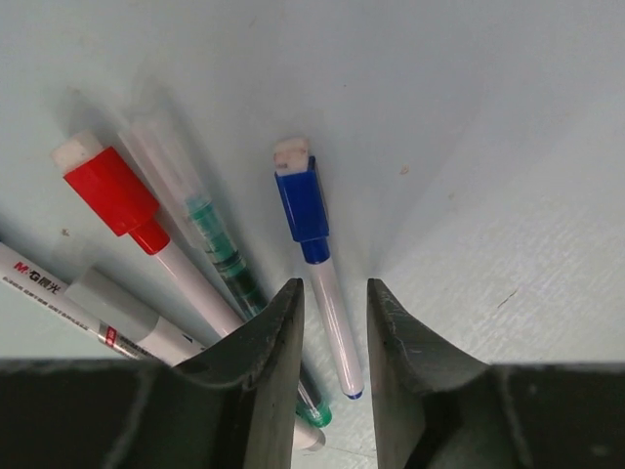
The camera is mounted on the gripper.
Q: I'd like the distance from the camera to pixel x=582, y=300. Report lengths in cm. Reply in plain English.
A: Pixel x=582, y=300 sits 15.8cm from the camera.
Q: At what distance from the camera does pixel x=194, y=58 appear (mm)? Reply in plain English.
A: From the viewpoint of this photo, pixel x=194, y=58 is 118mm away.
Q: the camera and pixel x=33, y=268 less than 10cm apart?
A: no
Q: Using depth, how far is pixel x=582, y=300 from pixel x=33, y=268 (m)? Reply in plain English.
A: The actual distance between pixel x=582, y=300 and pixel x=33, y=268 is close to 0.201m.
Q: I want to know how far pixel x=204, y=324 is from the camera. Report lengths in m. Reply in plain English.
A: Pixel x=204, y=324 has a depth from the camera of 0.165m.
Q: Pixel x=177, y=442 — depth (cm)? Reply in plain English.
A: The distance from the camera to pixel x=177, y=442 is 4.0cm.
